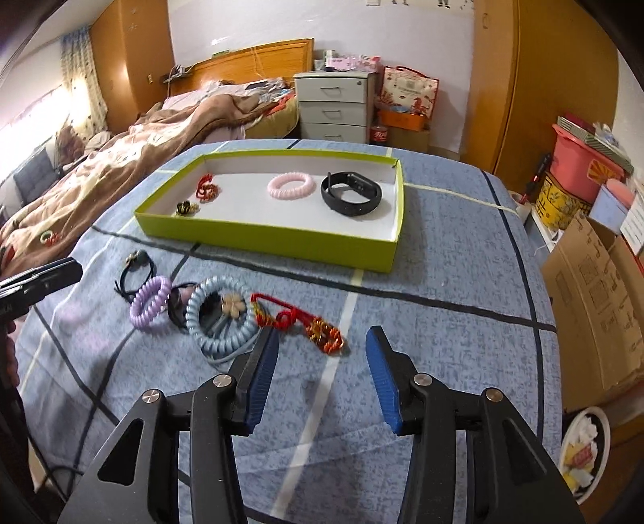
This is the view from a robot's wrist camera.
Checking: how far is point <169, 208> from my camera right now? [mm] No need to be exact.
267
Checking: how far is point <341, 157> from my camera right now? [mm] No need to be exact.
271
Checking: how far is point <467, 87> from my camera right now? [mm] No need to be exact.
1052
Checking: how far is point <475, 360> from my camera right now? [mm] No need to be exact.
132
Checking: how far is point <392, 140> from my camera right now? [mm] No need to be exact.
1355
